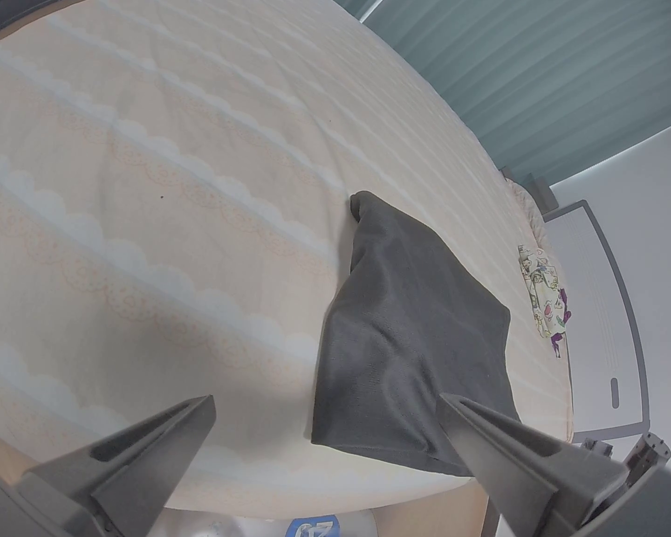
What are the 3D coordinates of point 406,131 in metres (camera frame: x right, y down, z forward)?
(0.134, -0.257, 0.414)

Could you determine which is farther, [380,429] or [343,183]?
[343,183]

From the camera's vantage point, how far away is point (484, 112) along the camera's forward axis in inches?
50.03

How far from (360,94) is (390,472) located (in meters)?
0.495

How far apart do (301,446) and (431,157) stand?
507 millimetres

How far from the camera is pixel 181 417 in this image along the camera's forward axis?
6.1cm

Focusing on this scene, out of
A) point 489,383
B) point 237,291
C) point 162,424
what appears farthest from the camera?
point 489,383

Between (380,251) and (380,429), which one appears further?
(380,251)

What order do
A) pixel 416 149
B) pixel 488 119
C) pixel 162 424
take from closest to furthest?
pixel 162 424 → pixel 416 149 → pixel 488 119

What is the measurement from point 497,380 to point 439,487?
0.502 ft

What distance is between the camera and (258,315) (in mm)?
133

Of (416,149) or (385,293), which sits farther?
(416,149)

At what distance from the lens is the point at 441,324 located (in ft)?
0.684

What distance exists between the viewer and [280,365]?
130 millimetres

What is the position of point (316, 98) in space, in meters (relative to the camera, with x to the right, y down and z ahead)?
(-0.021, -0.212, 0.265)

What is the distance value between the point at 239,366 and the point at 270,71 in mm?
307

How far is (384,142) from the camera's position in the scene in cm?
32.8

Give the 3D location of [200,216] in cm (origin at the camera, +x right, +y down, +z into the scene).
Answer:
(-8.0, -3.2, 13.1)

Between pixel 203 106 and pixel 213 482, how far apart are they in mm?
254

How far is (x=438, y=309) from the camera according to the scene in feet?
0.685

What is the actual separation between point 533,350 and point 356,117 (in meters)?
0.695

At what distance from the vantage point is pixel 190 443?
0.062 m

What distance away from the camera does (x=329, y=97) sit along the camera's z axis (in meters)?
0.285
